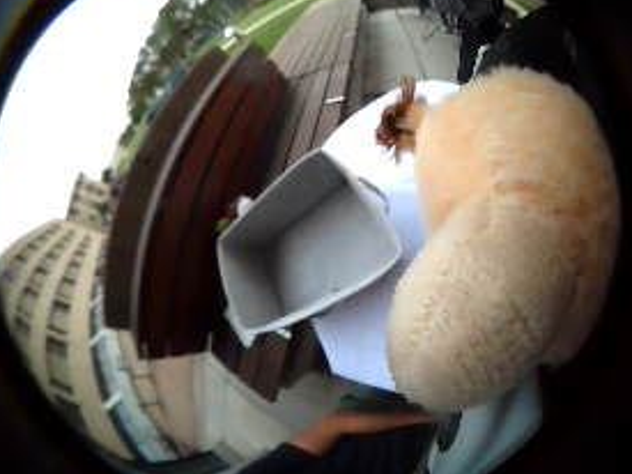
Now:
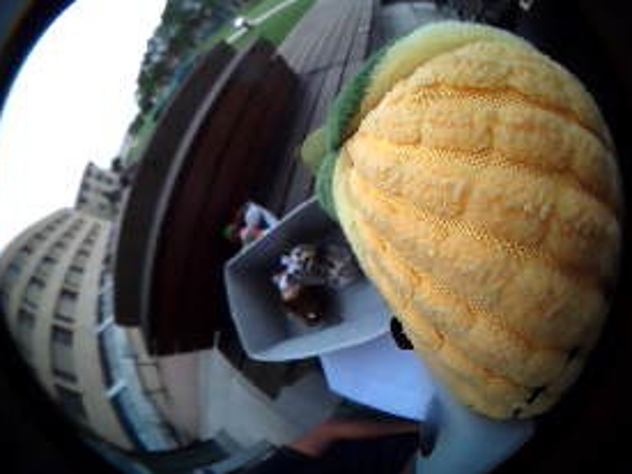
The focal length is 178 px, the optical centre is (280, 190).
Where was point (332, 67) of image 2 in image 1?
[319, 71]
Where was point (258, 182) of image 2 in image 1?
[248, 183]
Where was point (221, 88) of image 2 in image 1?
[213, 91]
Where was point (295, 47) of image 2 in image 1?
[285, 52]
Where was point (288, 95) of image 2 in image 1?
[277, 99]
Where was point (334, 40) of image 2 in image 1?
[320, 47]
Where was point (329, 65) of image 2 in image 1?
[317, 69]
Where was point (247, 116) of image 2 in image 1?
[237, 117]
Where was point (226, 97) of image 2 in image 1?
[218, 99]
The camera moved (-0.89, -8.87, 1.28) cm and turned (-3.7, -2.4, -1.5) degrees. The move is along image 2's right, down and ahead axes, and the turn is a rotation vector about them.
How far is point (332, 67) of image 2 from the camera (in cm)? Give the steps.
Match in image 1: (319, 71)
Lens distortion: too large to triangulate
Estimated depth ~ 117.6 cm
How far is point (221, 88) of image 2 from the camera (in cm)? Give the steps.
Match in image 1: (213, 91)
Lens distortion: too large to triangulate
Estimated depth ~ 98.3 cm
